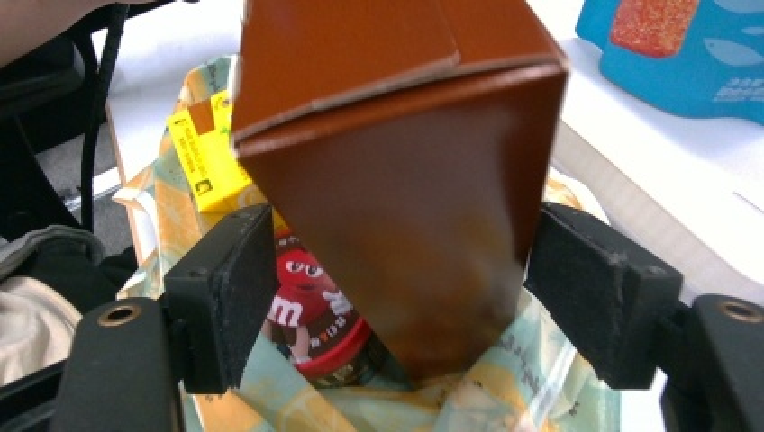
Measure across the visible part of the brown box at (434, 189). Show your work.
Real size ≈ 4.6 cm
Edges: (263, 189), (541, 189)
Size in the image = 541 - 263 = 278 px
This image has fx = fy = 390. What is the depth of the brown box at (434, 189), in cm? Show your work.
Distance = focal length × real size / size in the image = 390 × 4.6 / 278 = 6.5 cm
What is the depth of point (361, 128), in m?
0.062
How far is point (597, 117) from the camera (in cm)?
28.6
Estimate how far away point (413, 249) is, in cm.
7.5
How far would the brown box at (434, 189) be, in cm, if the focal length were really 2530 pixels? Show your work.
Distance = focal length × real size / size in the image = 2530 × 4.6 / 278 = 41.9 cm
